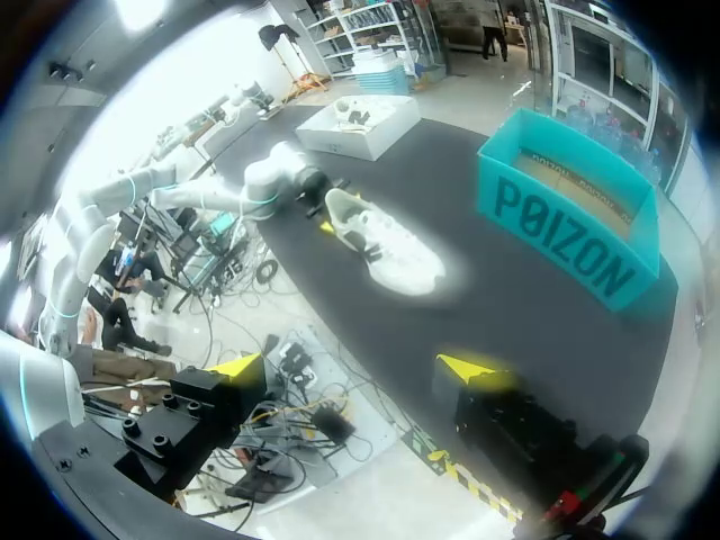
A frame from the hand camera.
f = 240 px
Operator: Depth-wise, the surface at 169,326 or the sneaker at 388,241: which comes first? Tell me briefly.
Robot: The closer one is the sneaker at 388,241.
Operator: what's the real distance the sneaker at 388,241 to the surface at 182,344
Tell me briefly.
Robot: Close to 228.1 centimeters.
Operator: How far away does the surface at 417,194 sit from the point where this was shot? Tell me briefly.
Robot: About 54.4 centimeters from the camera.
